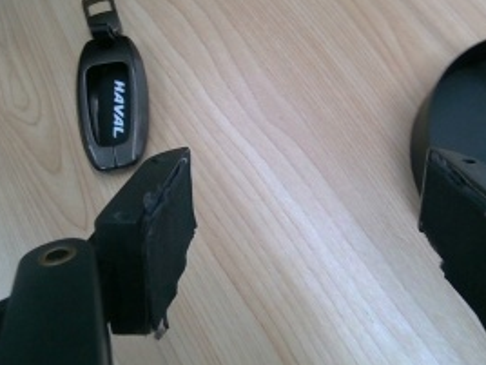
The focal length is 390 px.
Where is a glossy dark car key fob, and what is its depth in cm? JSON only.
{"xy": [111, 88], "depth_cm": 23.8}
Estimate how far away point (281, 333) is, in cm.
19.8
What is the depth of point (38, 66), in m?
0.255
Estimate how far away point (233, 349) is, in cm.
19.5
